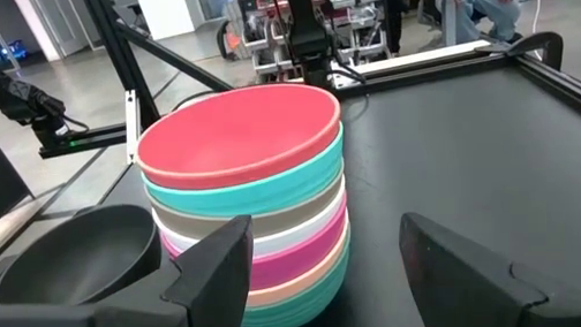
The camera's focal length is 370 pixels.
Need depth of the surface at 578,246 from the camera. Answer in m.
About 0.323 m.
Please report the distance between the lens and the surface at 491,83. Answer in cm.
Maybe 63.5 cm.
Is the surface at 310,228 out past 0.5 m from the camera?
No.
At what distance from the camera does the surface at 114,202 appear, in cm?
Somewhere near 58.3 cm.
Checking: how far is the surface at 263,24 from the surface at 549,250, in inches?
Just about 88.2 in.
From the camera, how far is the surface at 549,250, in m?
It's 0.327 m away.
